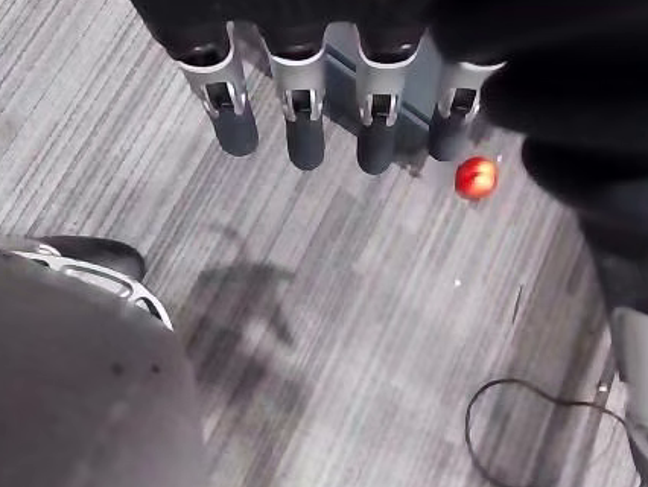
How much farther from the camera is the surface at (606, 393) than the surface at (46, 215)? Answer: ~22.9 centimetres
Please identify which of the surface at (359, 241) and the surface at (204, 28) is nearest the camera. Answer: the surface at (204, 28)
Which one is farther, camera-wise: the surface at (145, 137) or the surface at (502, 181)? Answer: the surface at (502, 181)
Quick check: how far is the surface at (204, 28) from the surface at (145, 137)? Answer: ~57.8 centimetres
